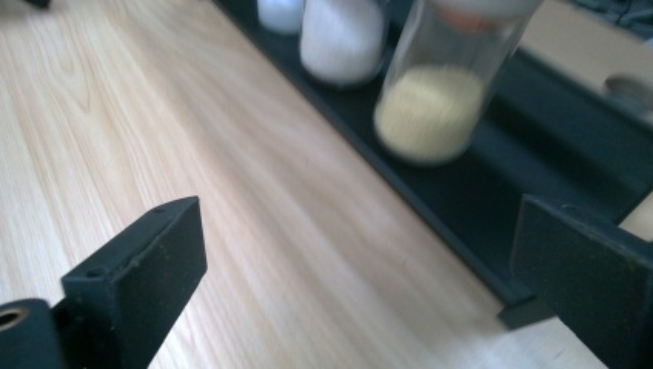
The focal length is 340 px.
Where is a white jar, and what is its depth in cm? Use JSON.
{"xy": [342, 39], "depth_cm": 21.9}
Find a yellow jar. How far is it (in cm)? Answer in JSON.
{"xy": [430, 93], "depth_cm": 17.9}
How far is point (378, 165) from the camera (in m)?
0.219
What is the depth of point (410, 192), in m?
0.206
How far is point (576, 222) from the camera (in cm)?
7.3
